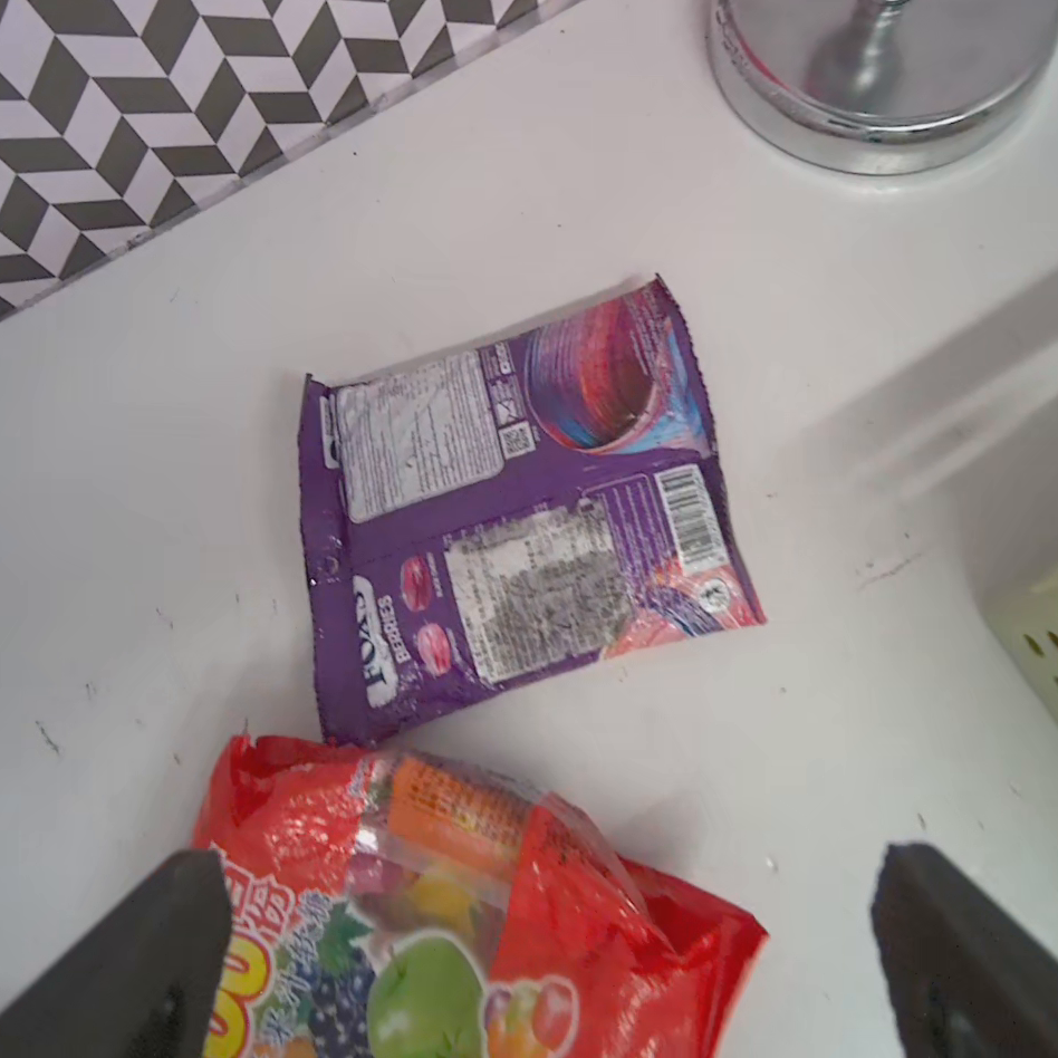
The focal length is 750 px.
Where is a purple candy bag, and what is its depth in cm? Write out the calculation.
Pixel: (512, 483)
Edges: (307, 571), (715, 454)
Size in the image = sqrt((715 - 307)^2 + (571 - 454)^2) = 424 px
Physical size: about 16.2 cm
Distance from the camera = focal length * physical size / size in the image = 750 * 16.2 / 424 = 28.7 cm
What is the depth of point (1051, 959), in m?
0.07
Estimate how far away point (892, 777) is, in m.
0.26
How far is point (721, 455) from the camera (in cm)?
30.1
